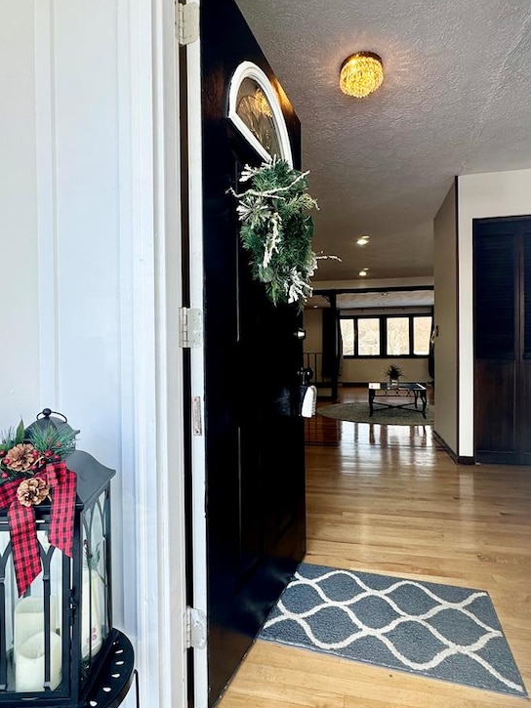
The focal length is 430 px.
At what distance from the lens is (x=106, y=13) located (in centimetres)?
110

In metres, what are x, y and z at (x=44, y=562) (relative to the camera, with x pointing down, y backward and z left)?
(0.38, -0.80, 0.41)

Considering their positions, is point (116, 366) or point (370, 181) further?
point (370, 181)

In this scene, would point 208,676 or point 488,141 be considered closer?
point 208,676

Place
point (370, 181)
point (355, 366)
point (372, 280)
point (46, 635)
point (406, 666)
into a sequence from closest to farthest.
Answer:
1. point (46, 635)
2. point (406, 666)
3. point (370, 181)
4. point (372, 280)
5. point (355, 366)

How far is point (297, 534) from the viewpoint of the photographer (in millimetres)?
2165

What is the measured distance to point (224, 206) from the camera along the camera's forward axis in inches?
54.9

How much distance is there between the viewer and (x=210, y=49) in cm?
130

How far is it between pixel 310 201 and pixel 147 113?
618mm

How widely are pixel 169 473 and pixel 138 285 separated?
1.58 feet

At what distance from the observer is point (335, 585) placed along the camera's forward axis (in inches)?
79.1

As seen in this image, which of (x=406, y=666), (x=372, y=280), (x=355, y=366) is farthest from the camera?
(x=355, y=366)

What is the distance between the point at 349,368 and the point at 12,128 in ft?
39.7

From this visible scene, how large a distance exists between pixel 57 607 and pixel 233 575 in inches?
26.7

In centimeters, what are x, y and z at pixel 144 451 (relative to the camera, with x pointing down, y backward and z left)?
(24, -107, 30)

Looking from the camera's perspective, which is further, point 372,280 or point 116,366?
point 372,280

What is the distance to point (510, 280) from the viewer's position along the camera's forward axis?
13.3ft

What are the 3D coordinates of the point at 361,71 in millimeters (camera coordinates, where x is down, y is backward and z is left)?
(-1567, -2394, -536)

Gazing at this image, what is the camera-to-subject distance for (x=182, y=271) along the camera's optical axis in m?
1.20

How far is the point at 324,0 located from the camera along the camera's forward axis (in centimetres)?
199

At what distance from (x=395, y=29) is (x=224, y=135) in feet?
4.76

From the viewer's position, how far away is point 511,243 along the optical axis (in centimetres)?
405

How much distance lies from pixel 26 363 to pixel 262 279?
2.63ft
